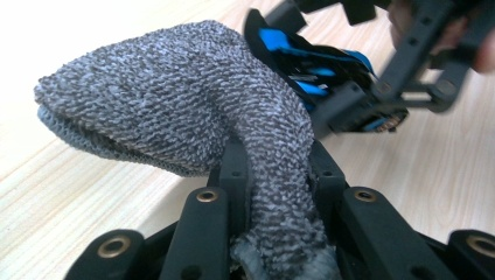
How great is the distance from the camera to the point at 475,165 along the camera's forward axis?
0.252 meters

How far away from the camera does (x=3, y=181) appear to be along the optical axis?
18.6 centimetres

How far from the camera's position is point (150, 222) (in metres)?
0.186

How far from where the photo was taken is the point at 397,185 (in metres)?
0.230

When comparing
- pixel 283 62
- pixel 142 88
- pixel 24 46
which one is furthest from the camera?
pixel 24 46

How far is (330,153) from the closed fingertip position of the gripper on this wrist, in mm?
141

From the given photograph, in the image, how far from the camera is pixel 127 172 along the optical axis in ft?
0.664

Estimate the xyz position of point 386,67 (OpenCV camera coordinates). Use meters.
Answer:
(0.064, -0.034, 0.116)

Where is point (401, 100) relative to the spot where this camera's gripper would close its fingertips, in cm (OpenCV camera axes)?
(6.0, -2.5, 0.0)

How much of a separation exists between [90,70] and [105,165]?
134mm

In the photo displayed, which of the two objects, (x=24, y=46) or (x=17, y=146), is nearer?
(x=17, y=146)

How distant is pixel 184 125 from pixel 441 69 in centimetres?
11.3

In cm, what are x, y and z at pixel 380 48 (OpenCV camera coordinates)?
(17.6, -12.2, 33.5)

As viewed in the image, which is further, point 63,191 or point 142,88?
point 63,191

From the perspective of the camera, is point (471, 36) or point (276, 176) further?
point (471, 36)

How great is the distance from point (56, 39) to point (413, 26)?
320mm

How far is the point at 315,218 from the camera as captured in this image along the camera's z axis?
0.076 metres

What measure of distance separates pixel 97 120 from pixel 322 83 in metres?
0.111

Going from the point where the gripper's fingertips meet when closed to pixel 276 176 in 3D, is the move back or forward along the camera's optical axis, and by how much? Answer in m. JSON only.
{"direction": "back", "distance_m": 0.033}

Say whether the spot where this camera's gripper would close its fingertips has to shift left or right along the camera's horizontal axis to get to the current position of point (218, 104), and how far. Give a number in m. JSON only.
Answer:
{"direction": "left", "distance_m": 0.021}

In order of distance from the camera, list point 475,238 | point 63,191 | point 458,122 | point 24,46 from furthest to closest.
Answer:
point 458,122, point 24,46, point 63,191, point 475,238

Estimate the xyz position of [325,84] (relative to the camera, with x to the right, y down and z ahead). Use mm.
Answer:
(43, -31, 141)

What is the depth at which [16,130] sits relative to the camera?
0.207 m

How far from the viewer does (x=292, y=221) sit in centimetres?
7.3

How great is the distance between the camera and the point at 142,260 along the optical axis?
5.9 cm

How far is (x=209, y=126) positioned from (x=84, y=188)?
0.486 ft

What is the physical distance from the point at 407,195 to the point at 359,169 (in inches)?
1.83
